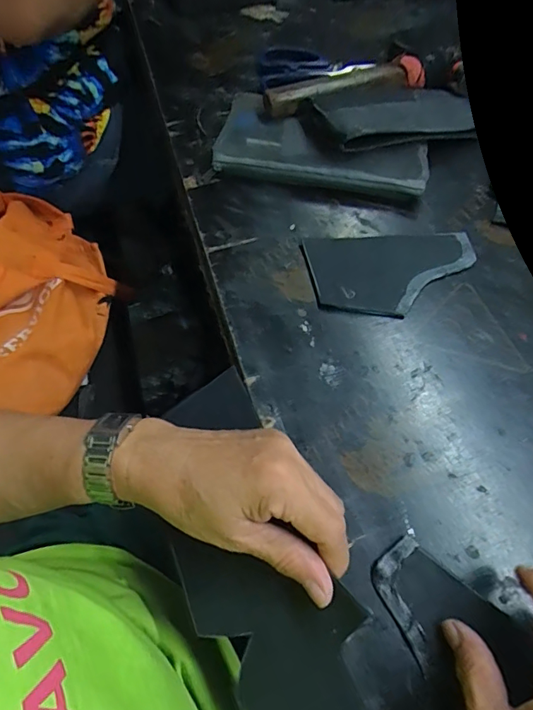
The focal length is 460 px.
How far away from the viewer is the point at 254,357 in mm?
360

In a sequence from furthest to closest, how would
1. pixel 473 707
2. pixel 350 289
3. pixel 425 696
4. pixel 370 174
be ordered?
pixel 370 174
pixel 350 289
pixel 425 696
pixel 473 707

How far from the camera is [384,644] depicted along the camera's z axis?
10.81 inches

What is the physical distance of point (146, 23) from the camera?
0.548 m

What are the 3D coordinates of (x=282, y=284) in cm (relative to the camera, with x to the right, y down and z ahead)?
(1.4, -6.1, 39.2)

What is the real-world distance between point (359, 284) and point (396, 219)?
0.087 m

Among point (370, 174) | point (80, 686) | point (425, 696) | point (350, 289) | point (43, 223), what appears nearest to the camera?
point (80, 686)

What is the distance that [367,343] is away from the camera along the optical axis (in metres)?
0.363

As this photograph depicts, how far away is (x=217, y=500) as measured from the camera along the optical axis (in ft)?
0.784

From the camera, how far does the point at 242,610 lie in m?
0.262

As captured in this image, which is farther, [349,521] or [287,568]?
[349,521]

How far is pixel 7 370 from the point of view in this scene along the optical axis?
0.545m

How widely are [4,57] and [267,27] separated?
11.91 inches

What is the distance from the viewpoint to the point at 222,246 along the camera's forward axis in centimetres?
41.1

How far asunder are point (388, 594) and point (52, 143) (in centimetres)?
62.9

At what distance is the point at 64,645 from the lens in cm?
20.4

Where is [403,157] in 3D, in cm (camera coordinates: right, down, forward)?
(12.8, -18.5, 42.7)

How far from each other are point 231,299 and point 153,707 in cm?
27.5

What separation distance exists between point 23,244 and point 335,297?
0.435m

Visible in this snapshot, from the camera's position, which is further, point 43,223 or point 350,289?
point 43,223

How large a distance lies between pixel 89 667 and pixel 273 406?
0.189 metres

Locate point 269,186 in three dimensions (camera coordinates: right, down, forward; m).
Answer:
(0.003, -0.160, 0.434)
